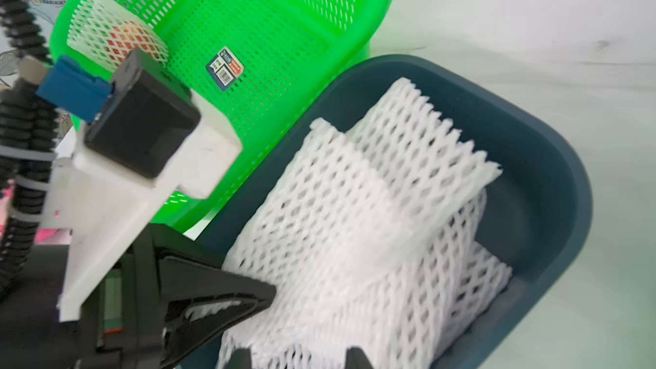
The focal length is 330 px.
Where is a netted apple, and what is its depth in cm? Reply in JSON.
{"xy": [123, 36], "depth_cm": 38.3}
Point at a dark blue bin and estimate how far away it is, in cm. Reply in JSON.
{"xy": [557, 190], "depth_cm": 16.8}
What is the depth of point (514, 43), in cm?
24.7
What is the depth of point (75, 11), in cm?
38.2
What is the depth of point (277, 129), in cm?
21.0
